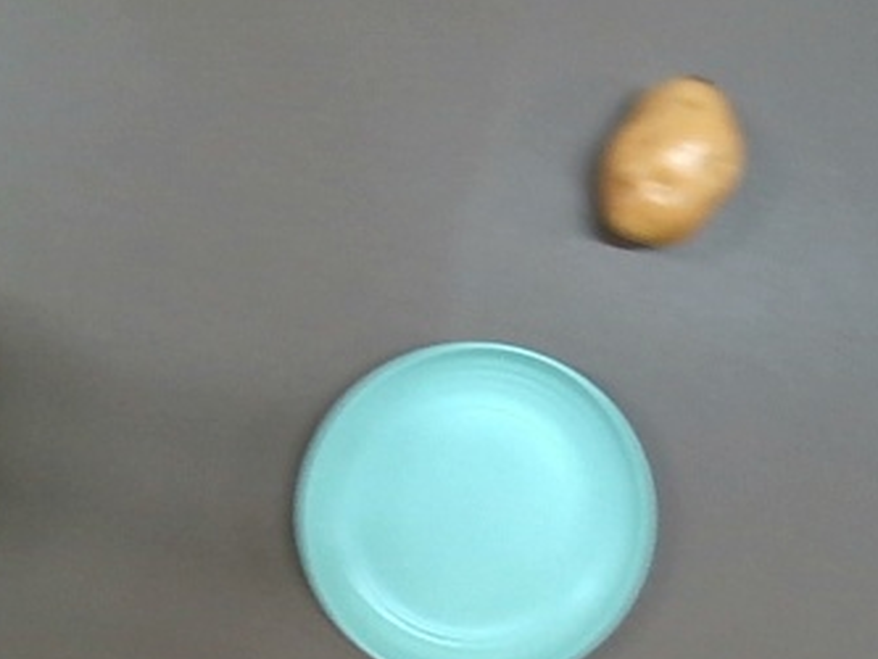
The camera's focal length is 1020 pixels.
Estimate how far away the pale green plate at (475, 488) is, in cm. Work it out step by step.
Real span: about 20.2 cm
Edges: (296, 516), (655, 516)
Span in pixels = 655 - 296 = 359 px
Depth = focal length * real span / span in pixels = 1020 * 20.2 / 359 = 57.4 cm
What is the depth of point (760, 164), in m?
0.578
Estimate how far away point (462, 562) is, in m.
0.587
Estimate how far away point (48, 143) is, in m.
0.571
